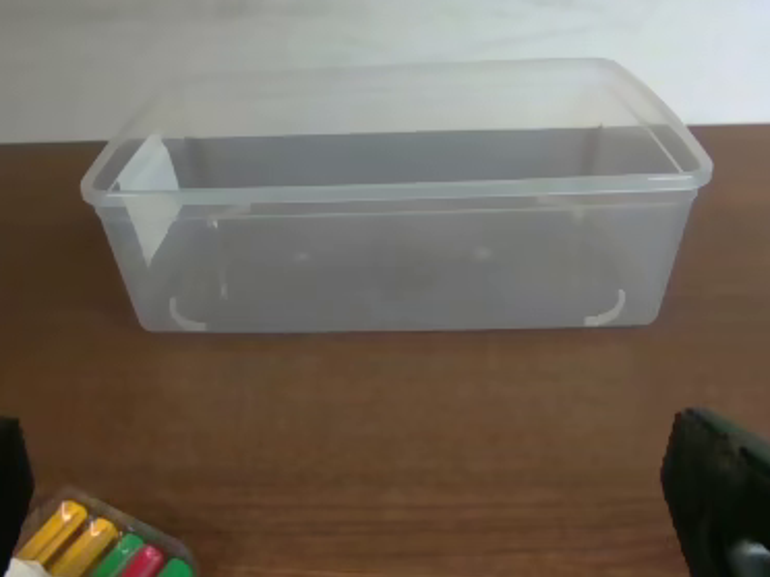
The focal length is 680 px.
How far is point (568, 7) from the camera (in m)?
0.57
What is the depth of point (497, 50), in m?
0.59
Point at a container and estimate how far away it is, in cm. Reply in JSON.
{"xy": [443, 197], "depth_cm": 32.6}
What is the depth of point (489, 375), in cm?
34.5
